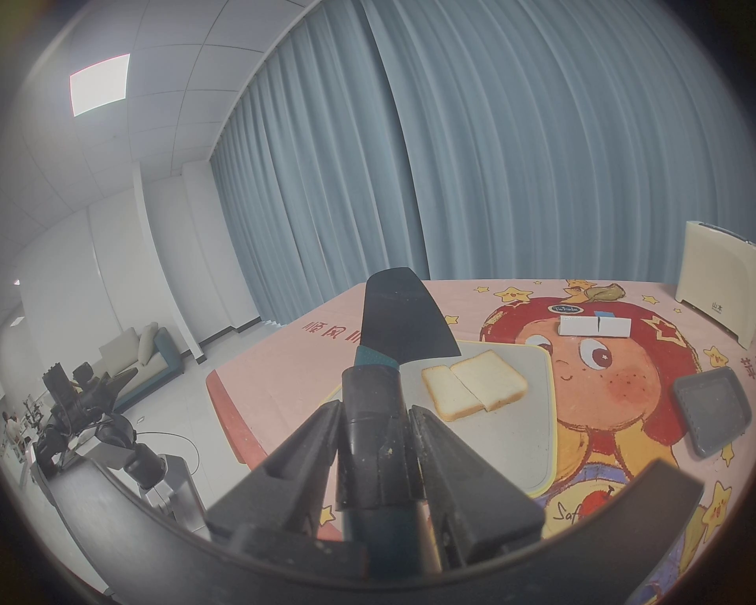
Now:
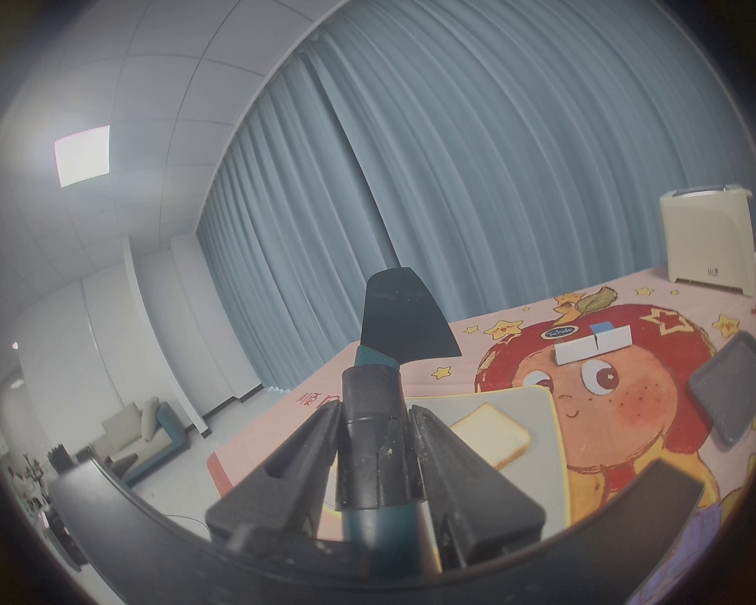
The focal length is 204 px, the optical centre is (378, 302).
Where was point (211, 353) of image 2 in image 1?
[214, 282]
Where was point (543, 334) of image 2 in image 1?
[550, 307]
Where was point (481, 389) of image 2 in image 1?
[485, 339]
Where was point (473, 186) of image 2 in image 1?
[510, 154]
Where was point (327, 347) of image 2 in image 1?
[330, 287]
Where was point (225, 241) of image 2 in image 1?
[239, 170]
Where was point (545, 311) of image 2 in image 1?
[555, 288]
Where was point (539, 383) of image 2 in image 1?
[540, 345]
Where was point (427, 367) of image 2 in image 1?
hidden
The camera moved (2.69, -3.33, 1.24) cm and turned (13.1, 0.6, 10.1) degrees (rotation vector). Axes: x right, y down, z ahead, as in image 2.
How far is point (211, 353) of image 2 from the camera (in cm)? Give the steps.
In image 1: (214, 282)
Lens distortion: too large to triangulate
Depth: about 246.2 cm
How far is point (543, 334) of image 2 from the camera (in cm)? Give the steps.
In image 1: (550, 307)
Lens distortion: too large to triangulate
Depth: about 29.7 cm
